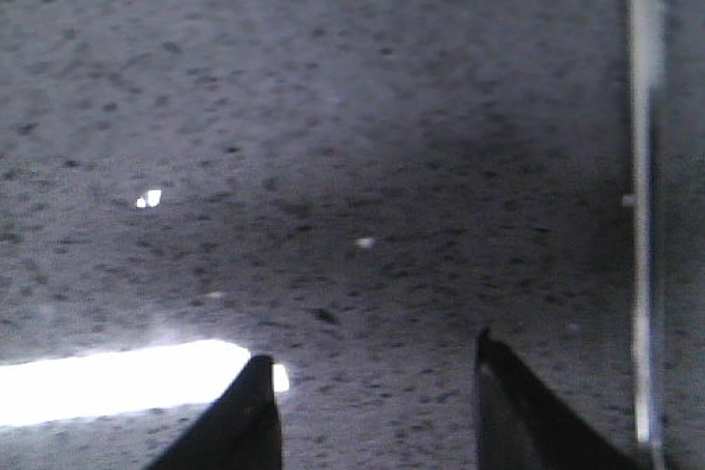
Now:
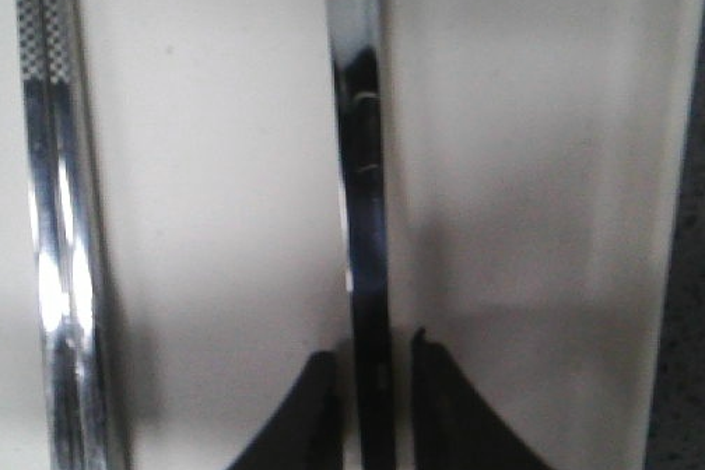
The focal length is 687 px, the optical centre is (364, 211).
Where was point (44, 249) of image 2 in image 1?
out of view
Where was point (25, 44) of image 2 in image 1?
out of view
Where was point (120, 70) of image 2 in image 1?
out of view
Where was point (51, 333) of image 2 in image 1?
out of view
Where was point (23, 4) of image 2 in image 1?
out of view
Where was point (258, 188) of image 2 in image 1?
out of view
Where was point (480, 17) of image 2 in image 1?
out of view
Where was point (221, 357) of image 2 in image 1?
out of view
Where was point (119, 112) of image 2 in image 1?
out of view
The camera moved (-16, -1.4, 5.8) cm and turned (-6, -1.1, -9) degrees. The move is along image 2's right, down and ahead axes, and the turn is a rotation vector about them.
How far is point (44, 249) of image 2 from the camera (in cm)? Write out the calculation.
Same point in image 1: out of view, so can't triangulate
Depth by eye ≈ 12.0 cm
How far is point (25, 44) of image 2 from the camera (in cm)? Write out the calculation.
Same point in image 1: out of view, so can't triangulate
Depth by eye ≈ 11.3 cm
